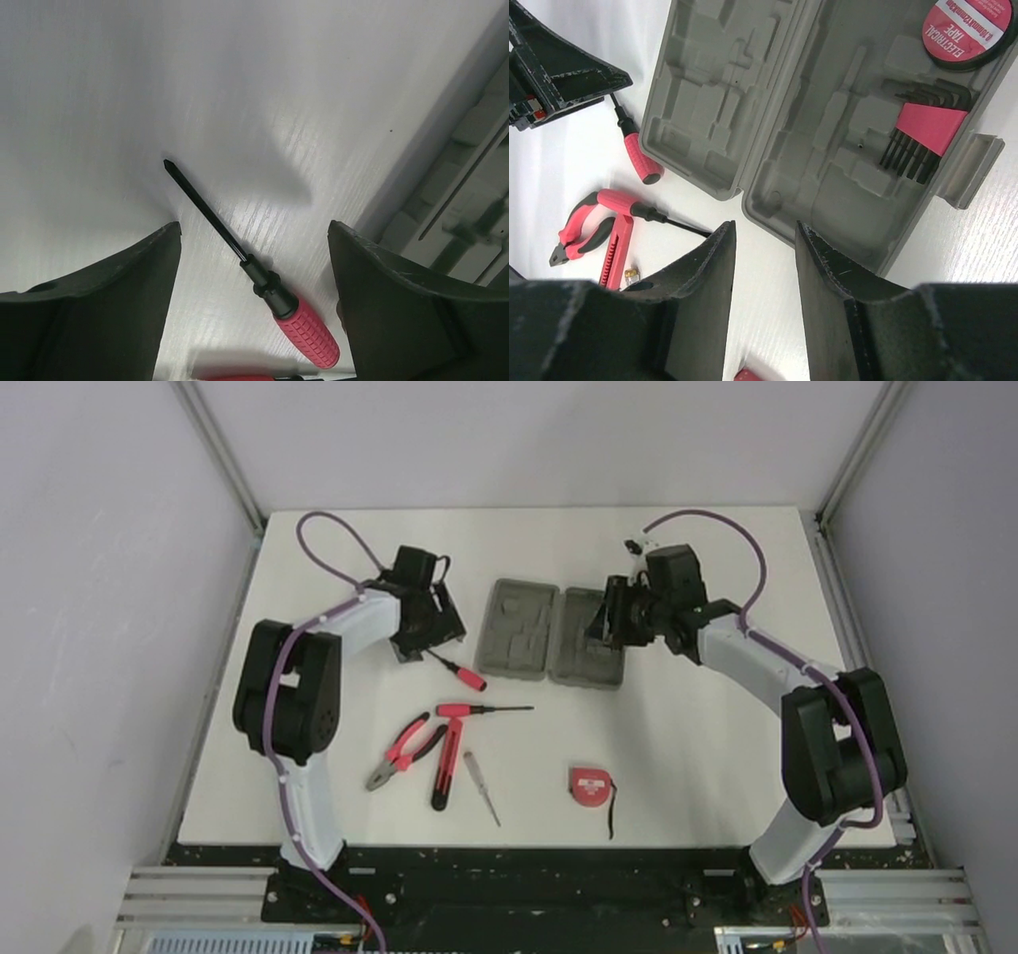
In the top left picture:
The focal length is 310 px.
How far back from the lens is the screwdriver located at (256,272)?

About 6 in from the camera.

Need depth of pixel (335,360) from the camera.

Pixel (335,360) sits about 7 in away.

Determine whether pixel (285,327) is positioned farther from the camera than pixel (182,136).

yes

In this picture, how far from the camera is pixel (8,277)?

The camera is 5 in from pixel (8,277).

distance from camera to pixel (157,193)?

About 5 in.

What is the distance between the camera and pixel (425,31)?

It's 5 in away.

